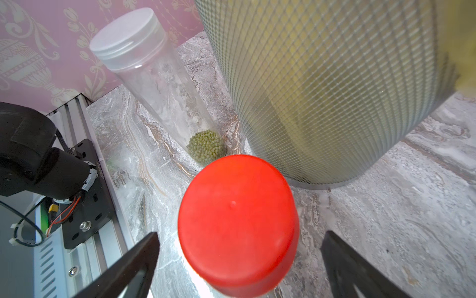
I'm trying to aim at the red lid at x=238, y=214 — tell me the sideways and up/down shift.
left: 1 mm, then up: 21 mm
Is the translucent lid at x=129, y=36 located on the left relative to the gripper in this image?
yes
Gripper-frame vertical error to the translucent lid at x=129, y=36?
up: 100 mm
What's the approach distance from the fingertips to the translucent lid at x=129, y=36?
roughly 77 mm
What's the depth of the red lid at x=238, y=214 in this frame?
roughly 85 mm
